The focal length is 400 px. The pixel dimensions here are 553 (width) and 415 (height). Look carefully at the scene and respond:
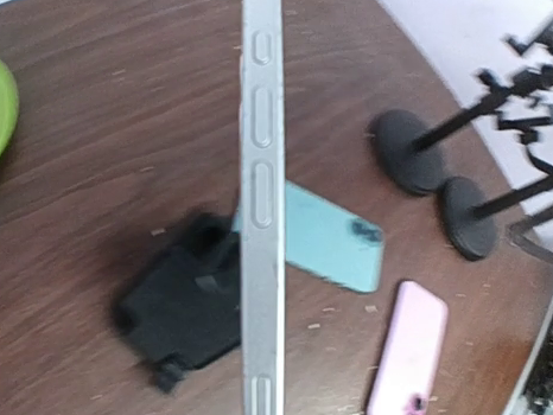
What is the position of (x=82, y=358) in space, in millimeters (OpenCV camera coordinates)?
(-134, 102, 238)

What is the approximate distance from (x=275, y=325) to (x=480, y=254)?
0.462 m

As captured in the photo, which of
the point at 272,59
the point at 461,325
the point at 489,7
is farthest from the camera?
the point at 489,7

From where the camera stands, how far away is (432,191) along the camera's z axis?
0.450m

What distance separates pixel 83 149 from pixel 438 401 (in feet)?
1.369

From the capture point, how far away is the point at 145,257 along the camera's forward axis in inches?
11.21

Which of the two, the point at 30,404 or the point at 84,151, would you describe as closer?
the point at 30,404

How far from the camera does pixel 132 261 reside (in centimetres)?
28.0

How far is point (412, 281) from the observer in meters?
0.392

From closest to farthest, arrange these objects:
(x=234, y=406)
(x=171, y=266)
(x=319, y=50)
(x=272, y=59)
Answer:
(x=272, y=59)
(x=171, y=266)
(x=234, y=406)
(x=319, y=50)

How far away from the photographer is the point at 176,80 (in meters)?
0.354

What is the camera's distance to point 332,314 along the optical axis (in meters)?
0.341

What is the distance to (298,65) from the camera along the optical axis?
1.431 feet

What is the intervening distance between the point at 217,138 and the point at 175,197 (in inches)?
2.84

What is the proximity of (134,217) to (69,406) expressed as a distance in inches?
5.82

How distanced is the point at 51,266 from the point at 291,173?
0.225 m

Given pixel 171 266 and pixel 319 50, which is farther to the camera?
pixel 319 50

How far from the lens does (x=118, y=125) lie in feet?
1.025

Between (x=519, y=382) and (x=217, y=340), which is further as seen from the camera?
(x=519, y=382)

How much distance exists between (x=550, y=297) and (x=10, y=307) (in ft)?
2.351

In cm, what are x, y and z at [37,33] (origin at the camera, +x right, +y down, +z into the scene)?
(-22.0, -16.9, 30.6)

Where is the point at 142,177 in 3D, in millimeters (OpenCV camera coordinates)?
(-106, -25, 307)

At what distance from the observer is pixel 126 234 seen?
0.285m
